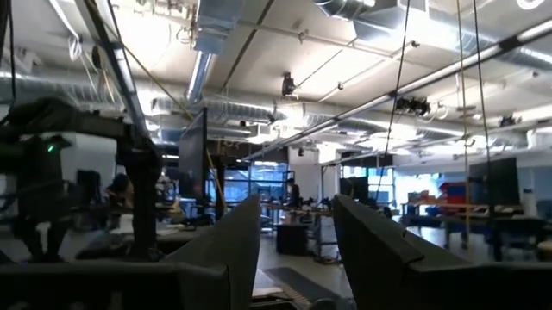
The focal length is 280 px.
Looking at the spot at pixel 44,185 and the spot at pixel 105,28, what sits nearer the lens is the spot at pixel 44,185.
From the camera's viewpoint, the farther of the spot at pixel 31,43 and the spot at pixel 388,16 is the spot at pixel 31,43.
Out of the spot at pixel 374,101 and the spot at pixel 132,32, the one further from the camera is the spot at pixel 374,101.
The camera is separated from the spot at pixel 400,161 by 5.49 meters.
